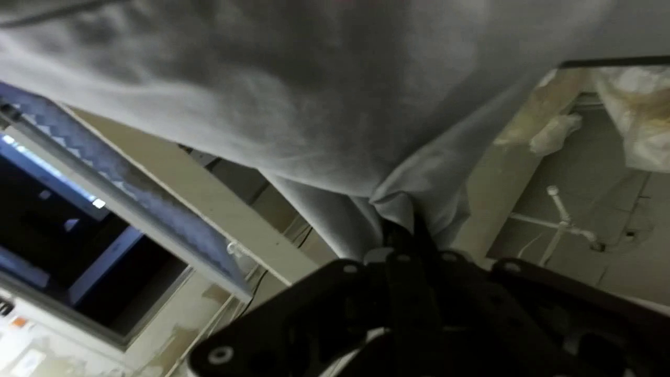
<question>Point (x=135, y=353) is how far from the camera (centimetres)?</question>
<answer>230 centimeters.</answer>
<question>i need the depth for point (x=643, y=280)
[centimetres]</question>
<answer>124 centimeters.</answer>
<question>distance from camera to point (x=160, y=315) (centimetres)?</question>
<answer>230 centimeters.</answer>
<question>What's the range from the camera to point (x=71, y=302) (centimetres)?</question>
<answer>231 centimeters.</answer>
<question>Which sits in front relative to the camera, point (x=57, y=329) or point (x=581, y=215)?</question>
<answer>Point (x=581, y=215).</answer>
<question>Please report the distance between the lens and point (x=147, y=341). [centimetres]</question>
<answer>231 centimeters.</answer>
